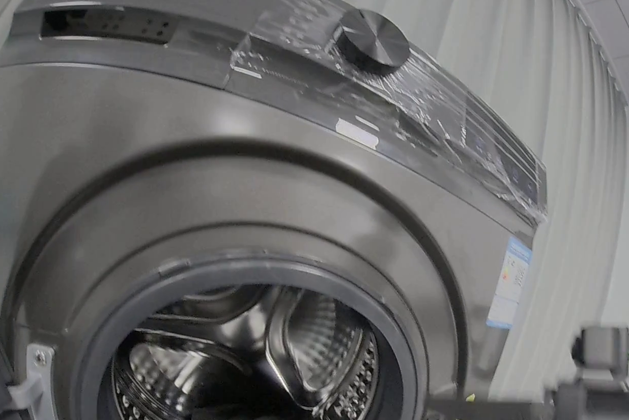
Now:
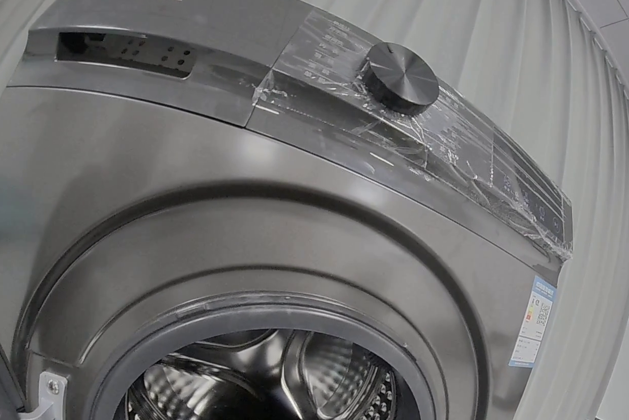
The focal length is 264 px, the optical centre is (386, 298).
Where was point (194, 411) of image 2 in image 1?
[182, 390]
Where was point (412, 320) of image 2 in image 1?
[390, 276]
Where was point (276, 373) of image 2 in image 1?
[261, 346]
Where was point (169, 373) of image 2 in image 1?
[155, 353]
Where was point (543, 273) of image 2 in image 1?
[519, 236]
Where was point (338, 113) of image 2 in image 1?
[312, 75]
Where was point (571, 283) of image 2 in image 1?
[552, 253]
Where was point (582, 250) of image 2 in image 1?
[563, 220]
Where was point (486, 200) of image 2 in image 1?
[458, 159]
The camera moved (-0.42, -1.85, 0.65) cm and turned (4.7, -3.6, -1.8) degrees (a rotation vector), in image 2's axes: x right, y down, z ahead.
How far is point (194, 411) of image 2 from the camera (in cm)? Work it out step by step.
Same point in image 1: (182, 390)
Lens distortion: too large to triangulate
Depth ~ 40.2 cm
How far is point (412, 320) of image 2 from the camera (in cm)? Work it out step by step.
Same point in image 1: (390, 276)
Lens distortion: small
With the camera's turn undone = (390, 276) rotated by (-4.7, 3.6, 1.8) degrees = (407, 298)
Disparity in y = 298 - 320 = -22 px
Pixels from centre = 298 - 298 = 0 px
Depth = (focal length * move down - pixels from centre * move ahead) / disparity = (264 * (-1.85) - 0 * 0.65) / (-22) = (-488.4 - 0) / (-22) = -488.4 / (-22) = 22.2 cm
